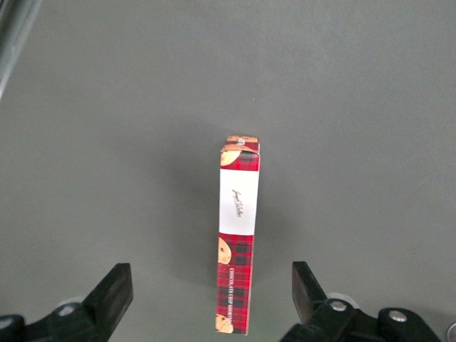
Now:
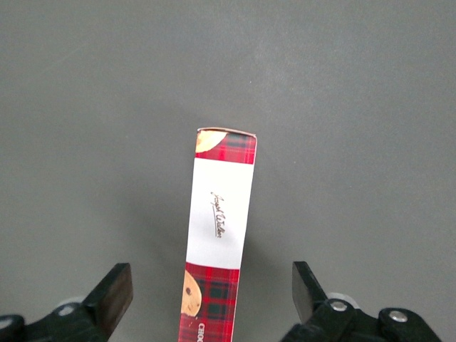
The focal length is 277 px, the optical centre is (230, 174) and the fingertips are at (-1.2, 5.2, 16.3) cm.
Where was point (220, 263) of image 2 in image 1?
[241, 232]
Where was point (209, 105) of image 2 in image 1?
[224, 118]
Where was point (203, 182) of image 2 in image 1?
[227, 183]
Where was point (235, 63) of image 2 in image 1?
[242, 86]
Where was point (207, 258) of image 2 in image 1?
[232, 230]
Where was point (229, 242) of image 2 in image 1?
[246, 220]
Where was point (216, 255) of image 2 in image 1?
[238, 227]
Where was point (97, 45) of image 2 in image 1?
[137, 78]
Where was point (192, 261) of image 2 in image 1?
[223, 231]
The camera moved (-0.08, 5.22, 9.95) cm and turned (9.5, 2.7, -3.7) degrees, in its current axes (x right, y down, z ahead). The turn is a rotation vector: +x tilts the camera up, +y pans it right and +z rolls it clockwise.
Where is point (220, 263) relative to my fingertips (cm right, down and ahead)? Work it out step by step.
Same point in image 1: (241, 232)
Lens distortion: small
With the camera's turn undone = (241, 232) rotated by (-9.5, -2.7, 3.7) degrees = (223, 282)
Shift in y = 282 − 263 = 19 px
Pixels from centre = 282 − 174 = 108 px
Depth = (focal length × move down − pixels from centre × move ahead) / shift = (277 × 5.22 − 108 × 9.95) / 19 = (1445.94 − 1074.6) / 19 = 371.34 / 19 = 19.5 cm
Right of the camera = (x − centre x) × depth / focal length = (220 − 230) × 19.5 / 277 = -0.7 cm
Down from the camera = (y − centre y) × depth / focal length = (263 − 174) × 19.5 / 277 = 6.3 cm
Offset = (right, down, depth) − fingertips = (-0.7, 6.3, 19.5) − (-1.2, 5.2, 16.3) = (0.5, 1.1, 3.2) cm
Is that point where the fingertips would close? no
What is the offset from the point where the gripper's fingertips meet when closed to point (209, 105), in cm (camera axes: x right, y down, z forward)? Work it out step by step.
Same point in image 1: (224, 118)
Lens distortion: small
With the camera's turn undone = (224, 118) rotated by (-9.5, -2.7, 3.7) degrees = (213, 164)
Shift in y = 164 − 105 = 59 px
Pixels from centre = 164 − 174 = -10 px
Depth = (focal length × move down − pixels from centre × move ahead) / shift = (277 × 5.22 − (-10) × 9.95) / 59 = (1445.94 − (-99.5)) / 59 = 1545.44 / 59 = 26.2 cm
Right of the camera = (x − centre x) × depth / focal length = (209 − 230) × 26.2 / 277 = -2.0 cm
Down from the camera = (y − centre y) × depth / focal length = (105 − 174) × 26.2 / 277 = -6.5 cm
Offset = (right, down, depth) − fingertips = (-2.0, -6.5, 26.2) − (-1.2, 5.2, 16.3) = (-0.8, -11.7, 9.9) cm
Is that point where the fingertips would close? no
